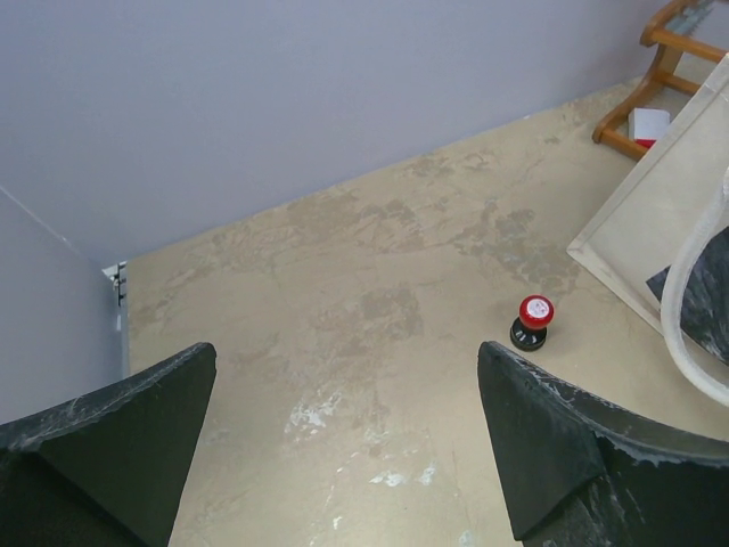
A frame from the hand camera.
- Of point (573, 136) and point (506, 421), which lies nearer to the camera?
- Point (506, 421)
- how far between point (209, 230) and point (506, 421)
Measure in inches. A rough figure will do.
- Roughly 26 in
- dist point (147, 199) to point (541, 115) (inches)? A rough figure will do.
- Roughly 25 in
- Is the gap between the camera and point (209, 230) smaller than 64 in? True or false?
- True
